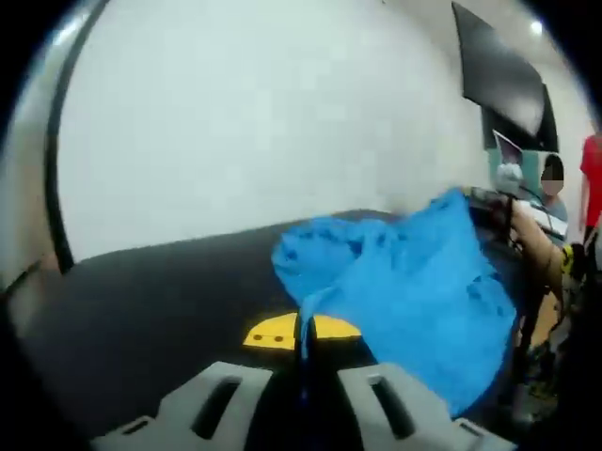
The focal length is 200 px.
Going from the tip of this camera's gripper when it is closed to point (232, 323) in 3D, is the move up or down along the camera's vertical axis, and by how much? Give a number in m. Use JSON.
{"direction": "down", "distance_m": 0.073}

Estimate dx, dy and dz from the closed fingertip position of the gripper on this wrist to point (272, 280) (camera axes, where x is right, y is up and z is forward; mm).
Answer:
(-53, -43, 203)

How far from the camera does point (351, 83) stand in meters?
0.681

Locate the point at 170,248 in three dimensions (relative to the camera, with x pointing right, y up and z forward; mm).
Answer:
(-375, -63, 462)

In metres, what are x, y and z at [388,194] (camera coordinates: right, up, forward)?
(0.427, 0.157, 0.939)

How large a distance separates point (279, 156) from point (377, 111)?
0.552m

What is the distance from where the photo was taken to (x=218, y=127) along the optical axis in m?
0.506

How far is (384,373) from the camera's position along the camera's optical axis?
0.163ft

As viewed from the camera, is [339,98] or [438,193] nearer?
[339,98]

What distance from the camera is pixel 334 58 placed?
2.011ft

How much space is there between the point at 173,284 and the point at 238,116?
1.654 feet

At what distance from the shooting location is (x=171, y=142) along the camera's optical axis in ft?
1.462

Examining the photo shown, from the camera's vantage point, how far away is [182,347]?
0.164 m

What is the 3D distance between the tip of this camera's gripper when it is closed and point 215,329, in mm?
155

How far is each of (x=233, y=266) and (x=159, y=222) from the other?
1.070 ft

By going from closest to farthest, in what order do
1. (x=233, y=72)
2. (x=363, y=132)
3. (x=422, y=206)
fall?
(x=233, y=72)
(x=363, y=132)
(x=422, y=206)

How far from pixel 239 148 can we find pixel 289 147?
17.0 centimetres

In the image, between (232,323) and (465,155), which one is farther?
(465,155)

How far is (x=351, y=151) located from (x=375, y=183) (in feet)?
0.689

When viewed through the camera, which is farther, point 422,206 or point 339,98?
point 422,206

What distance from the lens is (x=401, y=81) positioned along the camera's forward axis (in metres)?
0.821

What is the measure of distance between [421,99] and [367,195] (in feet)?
2.803

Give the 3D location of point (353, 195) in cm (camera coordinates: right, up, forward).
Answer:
(20.5, 12.7, 82.1)

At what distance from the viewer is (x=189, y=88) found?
419 mm

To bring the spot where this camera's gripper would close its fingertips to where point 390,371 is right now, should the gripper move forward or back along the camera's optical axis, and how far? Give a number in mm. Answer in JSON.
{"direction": "back", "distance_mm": 75}

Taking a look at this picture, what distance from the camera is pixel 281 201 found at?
672mm

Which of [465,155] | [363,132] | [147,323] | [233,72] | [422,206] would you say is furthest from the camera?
[465,155]
